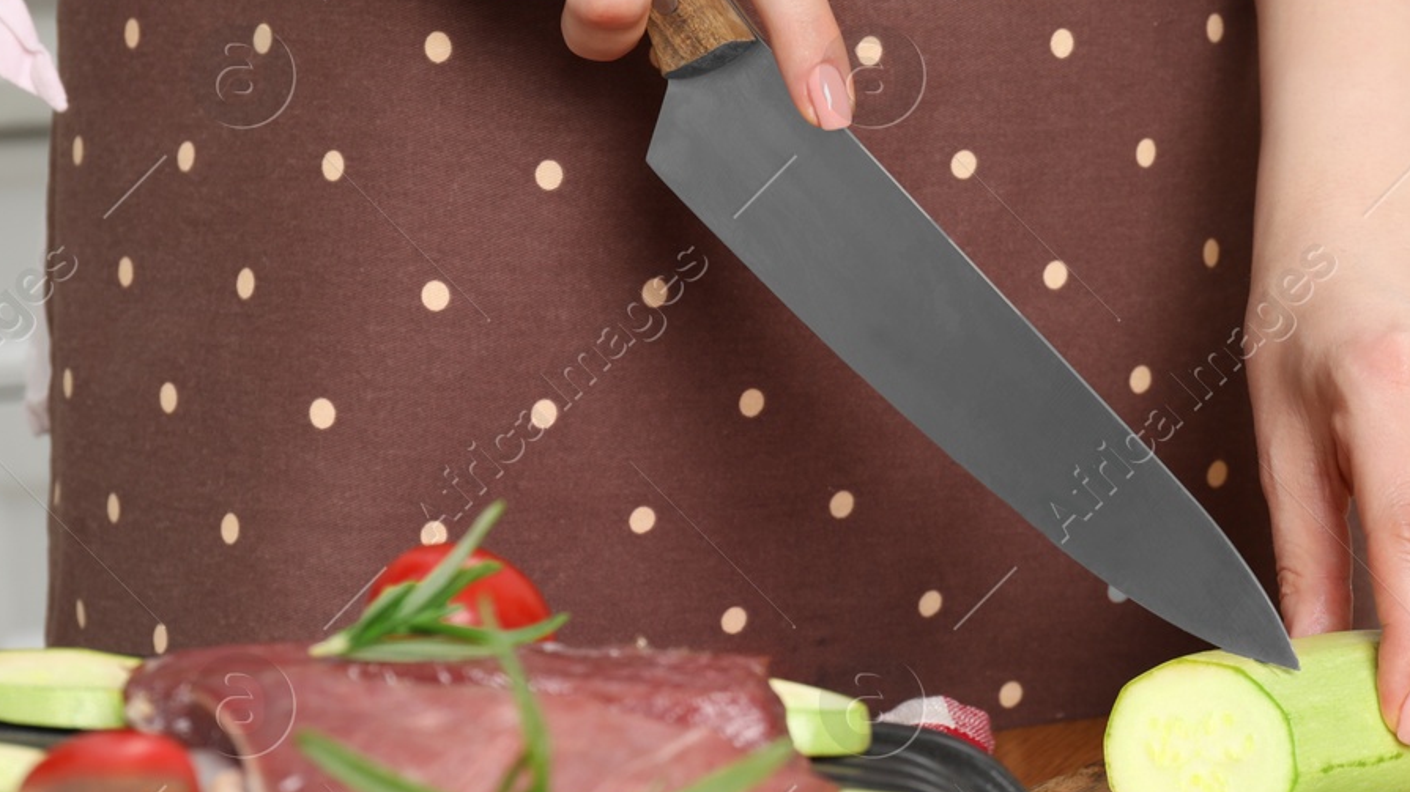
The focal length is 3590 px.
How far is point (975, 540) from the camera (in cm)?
113.6
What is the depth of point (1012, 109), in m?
1.118
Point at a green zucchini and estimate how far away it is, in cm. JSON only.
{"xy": [1284, 751], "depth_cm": 95.5}
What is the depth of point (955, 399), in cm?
97.4
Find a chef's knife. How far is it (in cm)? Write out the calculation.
Position in the image: (927, 320)
Opposite edges: (646, 25), (1267, 660)
Size in pixels = sqrt((1267 - 646)^2 + (660 - 25)^2) = 888 px
True size ≈ 24.0 cm
Depth = focal length * true size / size in pixels = 3590 * 24.0 / 888 = 97.0 cm
